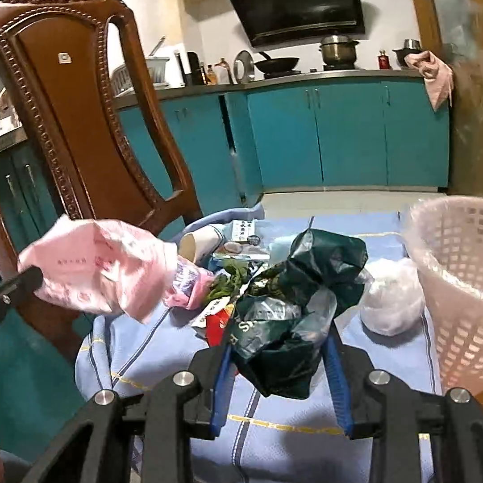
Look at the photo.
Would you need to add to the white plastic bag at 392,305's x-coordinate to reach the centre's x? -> no
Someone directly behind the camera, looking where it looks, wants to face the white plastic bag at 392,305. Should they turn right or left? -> right
